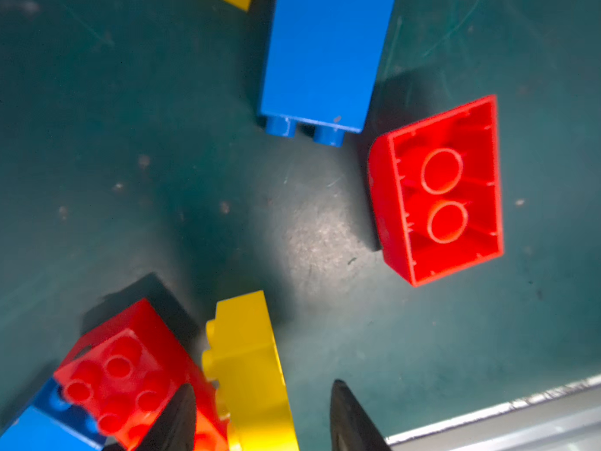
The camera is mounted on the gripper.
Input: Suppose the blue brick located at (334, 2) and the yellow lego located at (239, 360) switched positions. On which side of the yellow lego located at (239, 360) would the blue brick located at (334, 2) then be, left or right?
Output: Left.
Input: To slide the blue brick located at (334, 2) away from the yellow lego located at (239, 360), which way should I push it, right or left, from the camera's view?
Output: Right.
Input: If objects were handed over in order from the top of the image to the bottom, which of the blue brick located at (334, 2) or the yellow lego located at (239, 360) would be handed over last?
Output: The yellow lego.
